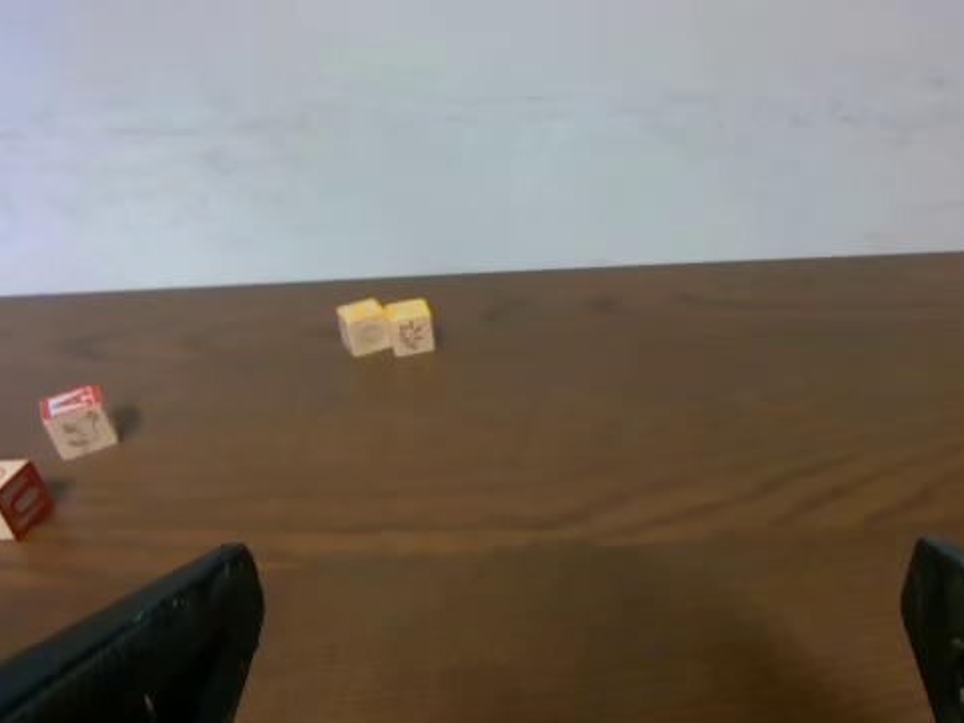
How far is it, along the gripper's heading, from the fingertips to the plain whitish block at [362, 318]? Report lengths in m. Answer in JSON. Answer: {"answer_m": 0.357}
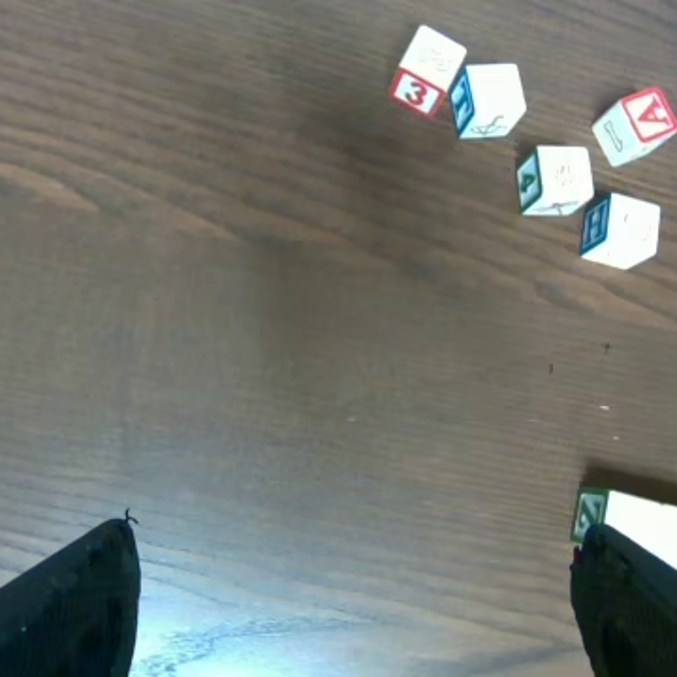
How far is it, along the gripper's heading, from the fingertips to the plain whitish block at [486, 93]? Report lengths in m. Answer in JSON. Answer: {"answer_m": 0.280}
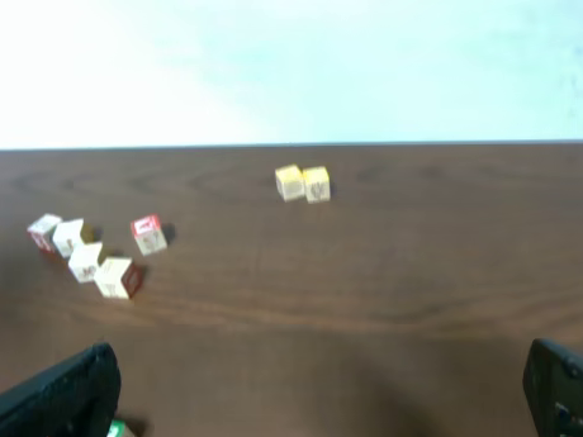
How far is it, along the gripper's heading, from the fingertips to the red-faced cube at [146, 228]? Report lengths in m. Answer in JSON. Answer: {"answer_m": 0.342}
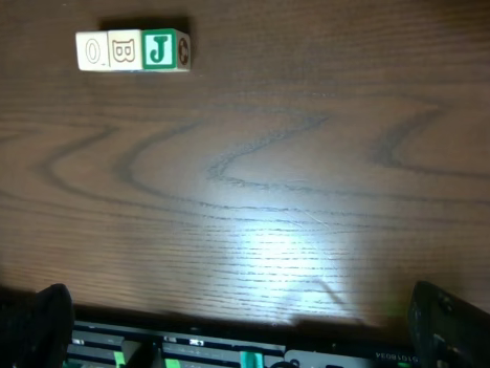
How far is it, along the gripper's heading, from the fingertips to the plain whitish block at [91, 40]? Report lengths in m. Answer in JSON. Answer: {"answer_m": 0.230}
